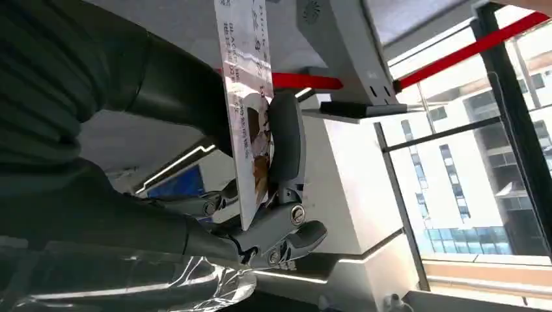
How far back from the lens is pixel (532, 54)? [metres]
2.498
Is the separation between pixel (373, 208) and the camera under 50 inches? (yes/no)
no
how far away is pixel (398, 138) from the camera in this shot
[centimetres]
361.4
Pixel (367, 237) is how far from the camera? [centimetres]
301.8
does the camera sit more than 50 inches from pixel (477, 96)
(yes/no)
yes
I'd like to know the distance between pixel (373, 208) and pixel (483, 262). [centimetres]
144.4
